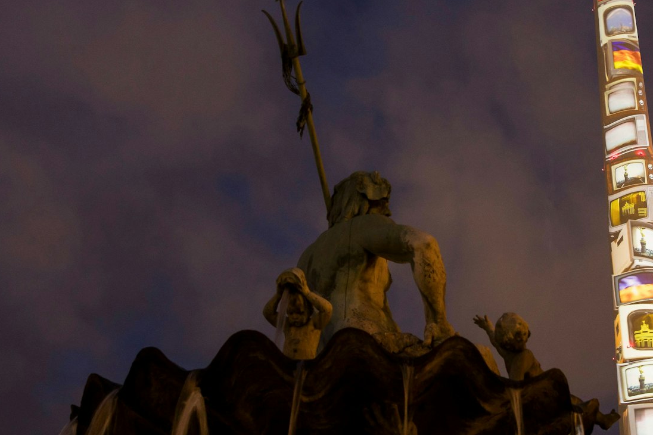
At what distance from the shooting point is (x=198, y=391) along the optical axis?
6.12 m

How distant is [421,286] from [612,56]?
36.0 m

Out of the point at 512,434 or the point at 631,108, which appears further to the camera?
the point at 631,108

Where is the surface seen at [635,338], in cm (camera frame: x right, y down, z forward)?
(1250, 491, 3353)

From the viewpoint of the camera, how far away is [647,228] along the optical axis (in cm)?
3540

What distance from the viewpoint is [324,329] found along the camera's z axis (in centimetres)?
727

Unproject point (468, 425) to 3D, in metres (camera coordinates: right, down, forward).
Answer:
(1.07, 1.57, 6.36)

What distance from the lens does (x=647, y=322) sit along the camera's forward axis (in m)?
33.5

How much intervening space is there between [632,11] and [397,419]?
129ft

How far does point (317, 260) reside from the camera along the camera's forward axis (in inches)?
302

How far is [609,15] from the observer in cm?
4088

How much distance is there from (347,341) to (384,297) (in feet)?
6.51

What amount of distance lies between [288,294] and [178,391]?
1.06 meters

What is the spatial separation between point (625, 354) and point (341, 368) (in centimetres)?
3068

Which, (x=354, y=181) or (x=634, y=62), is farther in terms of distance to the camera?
(x=634, y=62)

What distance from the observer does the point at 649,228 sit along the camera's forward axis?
116ft

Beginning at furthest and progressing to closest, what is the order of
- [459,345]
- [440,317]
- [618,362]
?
[618,362]
[440,317]
[459,345]

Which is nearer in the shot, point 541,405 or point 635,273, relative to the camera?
point 541,405

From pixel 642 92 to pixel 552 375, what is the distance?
35498 mm

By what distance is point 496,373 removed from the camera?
5967mm

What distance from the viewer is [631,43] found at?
39.8m

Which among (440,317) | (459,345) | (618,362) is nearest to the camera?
(459,345)

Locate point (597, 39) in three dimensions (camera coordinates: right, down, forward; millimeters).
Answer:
(13356, -8767, 40794)
